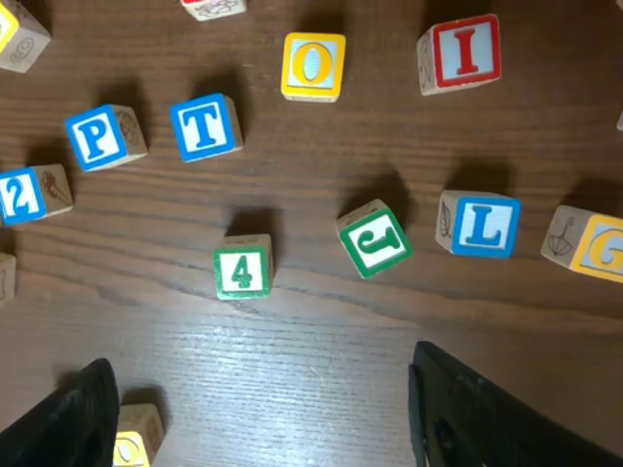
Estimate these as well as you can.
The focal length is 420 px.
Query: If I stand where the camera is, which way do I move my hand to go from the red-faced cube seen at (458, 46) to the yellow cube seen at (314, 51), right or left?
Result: left
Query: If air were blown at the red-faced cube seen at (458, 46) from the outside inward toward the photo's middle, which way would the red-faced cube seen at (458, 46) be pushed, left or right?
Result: left
